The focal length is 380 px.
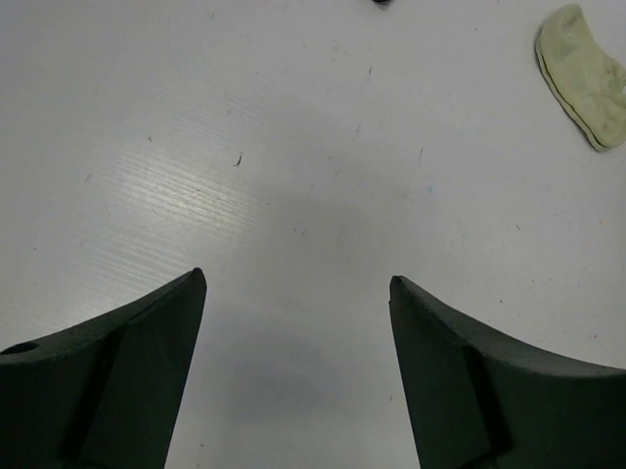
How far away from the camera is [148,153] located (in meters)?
0.29

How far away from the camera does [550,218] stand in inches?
15.21

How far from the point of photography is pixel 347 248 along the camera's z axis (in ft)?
1.08

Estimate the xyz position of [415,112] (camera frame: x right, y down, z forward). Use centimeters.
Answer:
(9.6, -11.5, 35.2)

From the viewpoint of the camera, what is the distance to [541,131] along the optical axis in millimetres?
388

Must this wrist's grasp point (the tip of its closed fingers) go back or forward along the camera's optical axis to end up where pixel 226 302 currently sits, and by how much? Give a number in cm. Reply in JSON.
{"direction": "forward", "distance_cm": 15.3}

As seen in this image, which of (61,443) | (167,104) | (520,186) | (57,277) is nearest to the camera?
(61,443)

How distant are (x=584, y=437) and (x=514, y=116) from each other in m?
0.40

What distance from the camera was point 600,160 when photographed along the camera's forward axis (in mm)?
406

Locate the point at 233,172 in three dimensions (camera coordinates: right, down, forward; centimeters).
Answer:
(-6.3, -5.2, 30.9)

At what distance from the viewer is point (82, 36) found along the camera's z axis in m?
0.28

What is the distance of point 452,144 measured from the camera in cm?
36.1

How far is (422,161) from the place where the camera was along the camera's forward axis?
0.35 m

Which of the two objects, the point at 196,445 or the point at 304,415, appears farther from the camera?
the point at 304,415

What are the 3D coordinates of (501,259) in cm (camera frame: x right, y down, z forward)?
(18.4, 2.2, 36.9)

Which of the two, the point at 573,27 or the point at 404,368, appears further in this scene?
the point at 573,27

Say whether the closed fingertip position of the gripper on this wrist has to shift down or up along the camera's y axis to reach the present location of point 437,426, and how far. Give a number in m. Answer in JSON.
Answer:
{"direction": "down", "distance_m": 0.029}

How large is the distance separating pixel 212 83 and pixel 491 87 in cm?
26.7

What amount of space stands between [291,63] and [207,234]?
0.16m

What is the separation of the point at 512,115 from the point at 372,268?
0.21 m

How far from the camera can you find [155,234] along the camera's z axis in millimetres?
291

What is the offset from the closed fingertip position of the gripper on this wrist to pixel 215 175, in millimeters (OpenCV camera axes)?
(-70, -67, 156)

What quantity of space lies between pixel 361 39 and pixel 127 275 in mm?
282

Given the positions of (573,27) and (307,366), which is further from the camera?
(573,27)

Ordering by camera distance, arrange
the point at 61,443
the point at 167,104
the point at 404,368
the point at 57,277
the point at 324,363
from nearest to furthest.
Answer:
the point at 61,443
the point at 404,368
the point at 57,277
the point at 167,104
the point at 324,363

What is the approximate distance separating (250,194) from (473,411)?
0.856ft

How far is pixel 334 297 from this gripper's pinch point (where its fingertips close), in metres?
0.18
